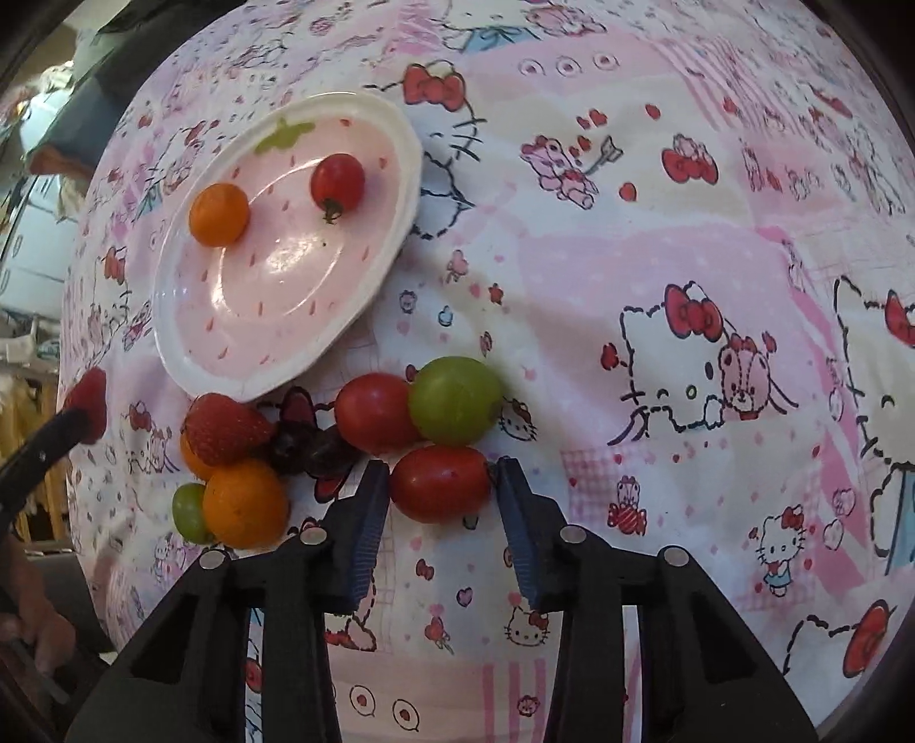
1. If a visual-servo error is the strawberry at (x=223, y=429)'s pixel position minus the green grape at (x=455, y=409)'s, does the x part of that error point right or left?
left
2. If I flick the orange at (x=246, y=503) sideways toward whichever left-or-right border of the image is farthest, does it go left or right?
right
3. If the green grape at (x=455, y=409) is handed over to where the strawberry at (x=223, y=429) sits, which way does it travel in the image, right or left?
left
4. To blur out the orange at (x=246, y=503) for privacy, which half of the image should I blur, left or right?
left
